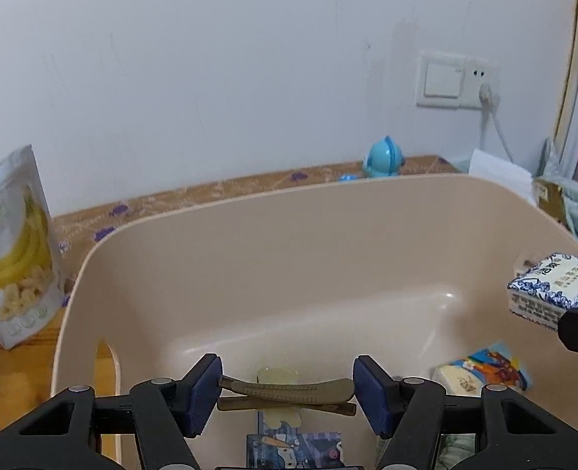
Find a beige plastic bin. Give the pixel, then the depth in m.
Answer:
[320,225], 0.262 m

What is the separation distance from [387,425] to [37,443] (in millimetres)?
89

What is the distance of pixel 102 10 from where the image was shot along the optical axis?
35.5cm

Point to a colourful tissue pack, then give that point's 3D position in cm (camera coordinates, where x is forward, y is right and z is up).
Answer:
(488, 372), at (22.9, 14.2, -9.5)

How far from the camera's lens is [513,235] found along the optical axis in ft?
0.835

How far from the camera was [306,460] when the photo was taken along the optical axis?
0.165m

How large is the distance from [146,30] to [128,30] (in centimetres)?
2.3

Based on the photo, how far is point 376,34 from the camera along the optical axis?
0.471 metres

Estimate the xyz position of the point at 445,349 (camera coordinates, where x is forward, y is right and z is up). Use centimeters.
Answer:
(27.7, 12.8, -9.0)

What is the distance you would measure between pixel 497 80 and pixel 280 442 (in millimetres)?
658

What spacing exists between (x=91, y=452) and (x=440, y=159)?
2.093 feet

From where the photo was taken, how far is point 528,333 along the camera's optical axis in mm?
241

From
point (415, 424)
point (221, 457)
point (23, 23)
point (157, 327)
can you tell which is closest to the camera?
point (415, 424)

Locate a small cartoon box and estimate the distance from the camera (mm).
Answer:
(295, 448), 170 mm

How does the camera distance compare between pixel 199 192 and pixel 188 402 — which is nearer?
pixel 188 402

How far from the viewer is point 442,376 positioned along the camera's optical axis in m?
0.235

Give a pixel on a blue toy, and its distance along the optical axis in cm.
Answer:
(384,157), 46.6 cm

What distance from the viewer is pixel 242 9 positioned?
0.409 m

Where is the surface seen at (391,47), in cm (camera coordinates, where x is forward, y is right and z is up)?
(48.7, 14.7, 27.5)

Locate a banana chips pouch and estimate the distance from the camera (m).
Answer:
[6, 256], 0.259 m

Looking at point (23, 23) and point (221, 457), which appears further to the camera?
point (23, 23)

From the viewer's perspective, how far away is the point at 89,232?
17.12 inches

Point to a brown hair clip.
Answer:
(285, 390)
